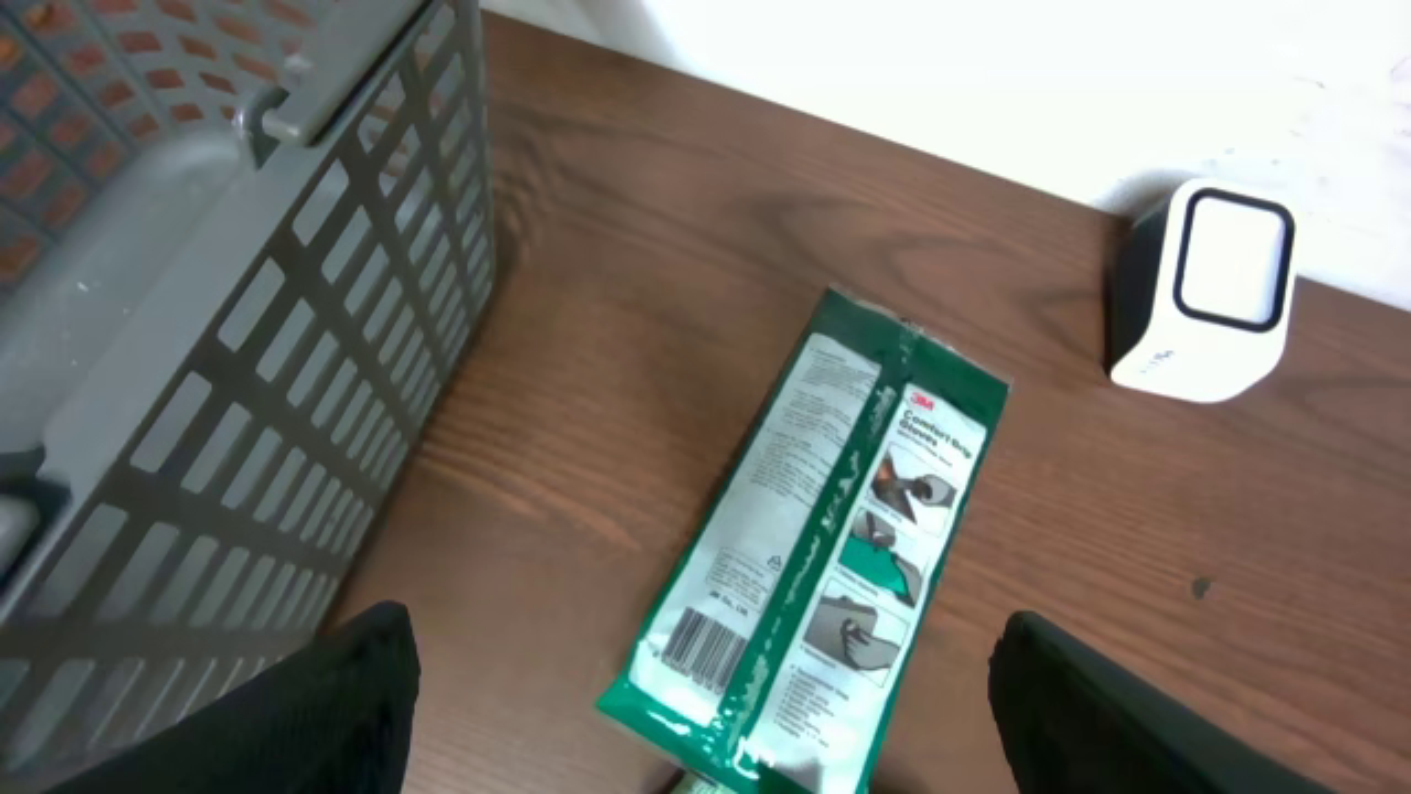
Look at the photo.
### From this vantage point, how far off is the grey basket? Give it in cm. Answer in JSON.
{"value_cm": 20.9}

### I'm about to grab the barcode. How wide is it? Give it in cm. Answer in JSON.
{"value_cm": 3.5}

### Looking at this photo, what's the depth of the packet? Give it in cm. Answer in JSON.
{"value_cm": 36.3}

